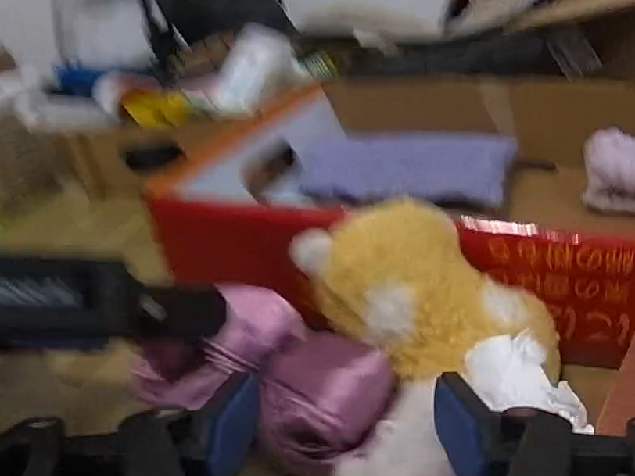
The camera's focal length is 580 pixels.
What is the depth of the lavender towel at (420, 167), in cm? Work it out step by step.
True size ≈ 14.7 cm
Edge pixels: (299, 162), (507, 172)
Size in pixels = √((507 − 299)² + (172 − 162)²) = 208 px
Depth = focal length × true size ÷ size in pixels = 580 × 14.7 ÷ 208 = 41.0 cm
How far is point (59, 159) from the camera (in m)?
0.569
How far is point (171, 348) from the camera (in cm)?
22.9
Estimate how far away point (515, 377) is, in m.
0.159
